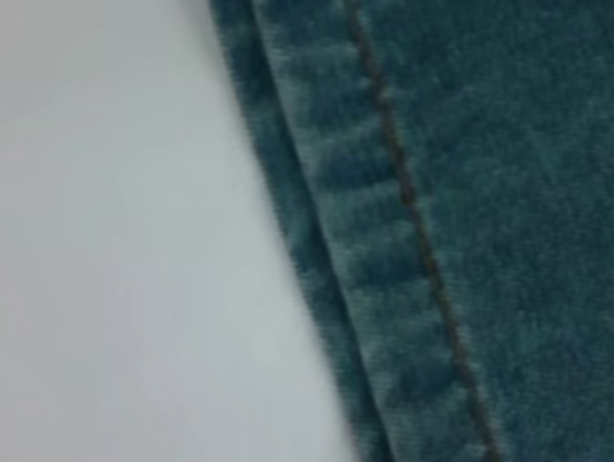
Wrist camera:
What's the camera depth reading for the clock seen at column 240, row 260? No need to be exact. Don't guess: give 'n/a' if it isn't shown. n/a
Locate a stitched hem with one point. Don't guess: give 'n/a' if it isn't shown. column 367, row 219
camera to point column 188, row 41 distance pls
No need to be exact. 0.21 metres
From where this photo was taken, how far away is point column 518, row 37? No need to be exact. 0.20 metres
